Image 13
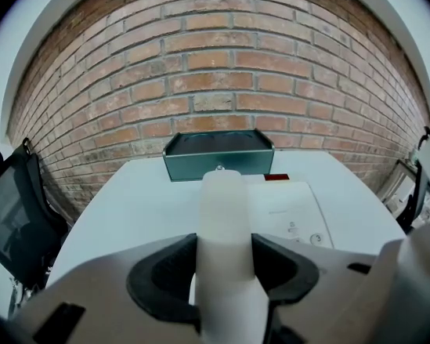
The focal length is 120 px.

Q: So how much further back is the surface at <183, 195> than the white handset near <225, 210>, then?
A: approximately 14.7 centimetres
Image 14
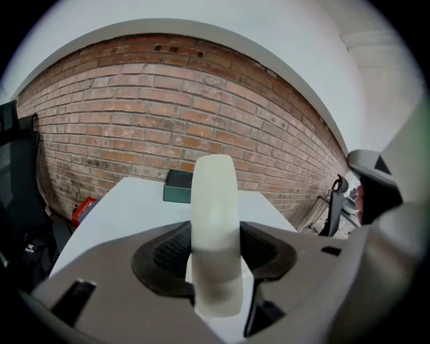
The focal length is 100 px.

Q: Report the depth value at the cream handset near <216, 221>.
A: approximately 8.3 centimetres
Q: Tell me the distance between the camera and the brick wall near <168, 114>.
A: approximately 37.6 centimetres
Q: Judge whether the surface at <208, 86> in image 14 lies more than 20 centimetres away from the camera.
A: yes
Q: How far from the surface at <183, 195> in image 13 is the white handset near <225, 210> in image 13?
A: approximately 16.7 centimetres
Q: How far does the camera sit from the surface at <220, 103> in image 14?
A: approximately 40.3 centimetres
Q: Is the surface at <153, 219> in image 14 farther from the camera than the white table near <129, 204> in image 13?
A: yes
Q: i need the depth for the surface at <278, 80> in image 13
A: approximately 26.5 centimetres
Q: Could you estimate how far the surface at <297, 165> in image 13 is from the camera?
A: approximately 31.1 centimetres
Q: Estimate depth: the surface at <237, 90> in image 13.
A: approximately 29.2 centimetres
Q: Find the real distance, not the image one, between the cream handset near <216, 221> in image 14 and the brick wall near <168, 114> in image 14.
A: approximately 46.0 centimetres
